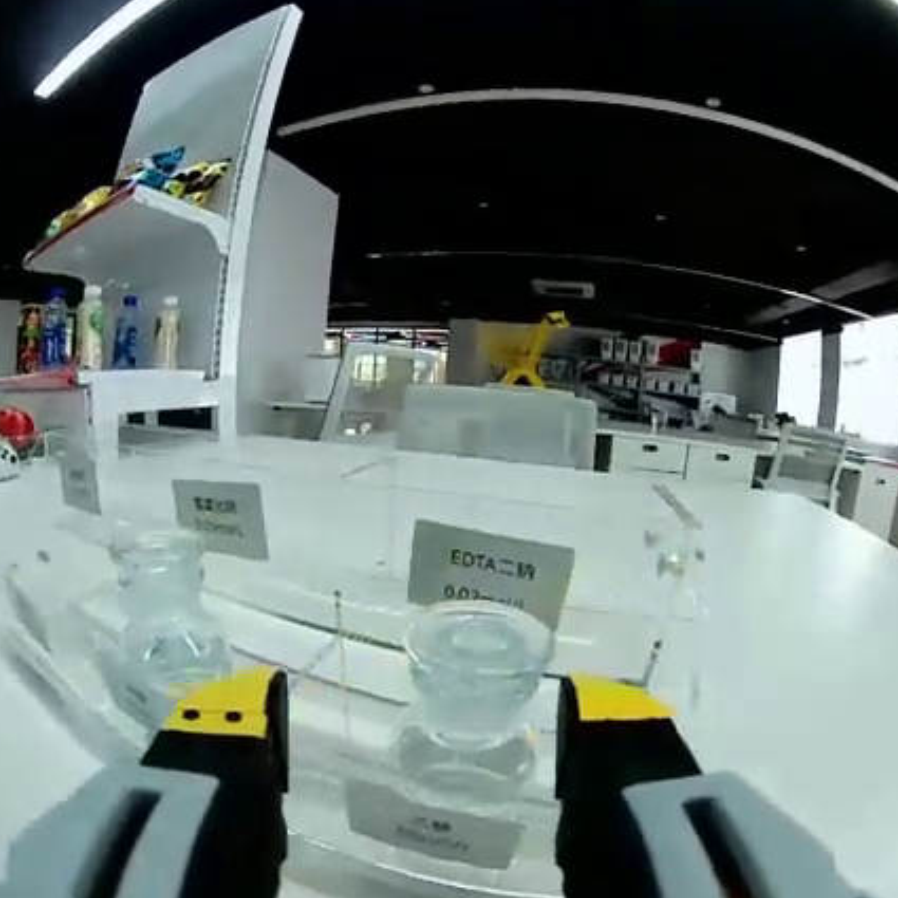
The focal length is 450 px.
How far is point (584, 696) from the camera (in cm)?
8.8
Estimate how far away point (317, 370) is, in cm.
261.0
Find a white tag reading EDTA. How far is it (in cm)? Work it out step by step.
Pixel: (491, 569)
Edge pixels: (410, 560), (566, 587)
Apparent span = √((566 - 410)² + (587 - 560)²) = 158 px
True span ≈ 4.9 cm
Depth = focal length × true span / apparent span = 450 × 4.9 / 158 = 14.0 cm
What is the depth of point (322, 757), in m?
0.11
